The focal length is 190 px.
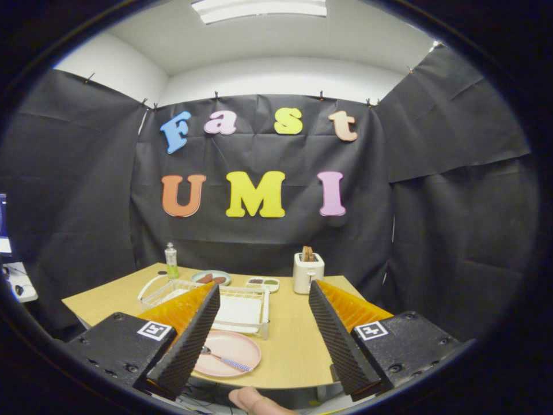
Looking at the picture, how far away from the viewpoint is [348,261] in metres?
1.002

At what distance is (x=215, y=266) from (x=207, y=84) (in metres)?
1.559

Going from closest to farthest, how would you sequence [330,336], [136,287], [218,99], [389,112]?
1. [330,336]
2. [136,287]
3. [389,112]
4. [218,99]

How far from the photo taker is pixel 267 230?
1013 millimetres

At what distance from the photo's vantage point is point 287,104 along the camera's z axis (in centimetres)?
105.9

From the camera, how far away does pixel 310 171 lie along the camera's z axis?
1039 millimetres

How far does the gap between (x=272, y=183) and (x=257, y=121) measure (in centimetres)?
47.1

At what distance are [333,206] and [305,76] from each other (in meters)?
1.204

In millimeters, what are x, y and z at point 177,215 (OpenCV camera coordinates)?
(-592, 55, 1004)

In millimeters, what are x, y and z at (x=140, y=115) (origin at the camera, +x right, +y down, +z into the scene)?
(-989, -797, 913)

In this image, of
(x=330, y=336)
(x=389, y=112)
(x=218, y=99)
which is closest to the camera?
(x=330, y=336)

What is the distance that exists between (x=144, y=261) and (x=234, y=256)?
2.185ft

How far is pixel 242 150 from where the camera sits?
1.033m

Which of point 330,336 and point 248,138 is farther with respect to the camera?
point 248,138

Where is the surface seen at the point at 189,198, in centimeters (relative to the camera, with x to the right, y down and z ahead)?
(-50.9, -6.3, 101.1)

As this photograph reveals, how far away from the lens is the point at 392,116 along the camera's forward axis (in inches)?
35.31

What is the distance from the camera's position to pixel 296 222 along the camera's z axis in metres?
1.016

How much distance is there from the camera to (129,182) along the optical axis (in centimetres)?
94.6

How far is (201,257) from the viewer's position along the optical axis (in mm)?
993

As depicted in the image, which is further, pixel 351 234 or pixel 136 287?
pixel 351 234

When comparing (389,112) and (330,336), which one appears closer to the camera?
(330,336)

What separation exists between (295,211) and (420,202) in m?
0.721

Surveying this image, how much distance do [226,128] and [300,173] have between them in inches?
22.19
